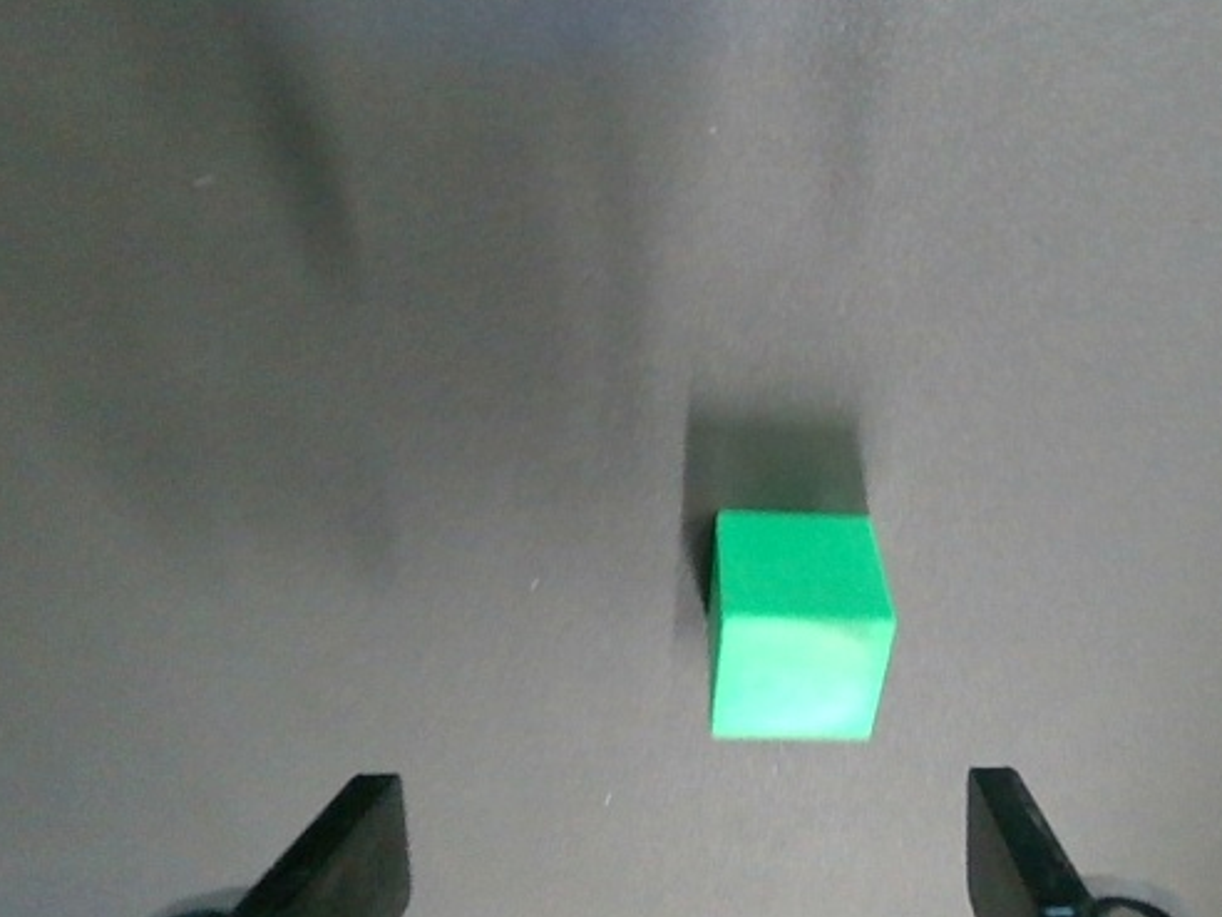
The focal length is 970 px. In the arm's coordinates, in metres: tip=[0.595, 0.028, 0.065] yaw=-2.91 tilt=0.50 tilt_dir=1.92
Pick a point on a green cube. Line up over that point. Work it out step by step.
Green cube: pixel (798, 622)
Where the gripper would land: (684, 572)
Offset right in the image ≈ 0.023 m
Offset up in the image ≈ 0.013 m, ignoring height (the point only appears below the landing spot because of the viewpoint)
Image right, in the arm's axes = (cos(yaw), sin(yaw)) = (cos(-2.91), sin(-2.91)) = (-0.973, -0.230)
Image up, in the arm's axes = (-sin(yaw), cos(yaw)) = (0.230, -0.973)
Move = offset right · image right + offset up · image up = 0.023 · (-0.973, -0.230) + 0.013 · (0.230, -0.973) = (-0.019, -0.018) m
Goal = tip + move = (0.595, 0.028) + (-0.019, -0.018) = (0.576, 0.010) m
Distance to move = √((-0.019)² + (-0.018)²) = 0.026 m
Lined up already (within 0.02 m)? 0.026 ≥ 0.02, so no
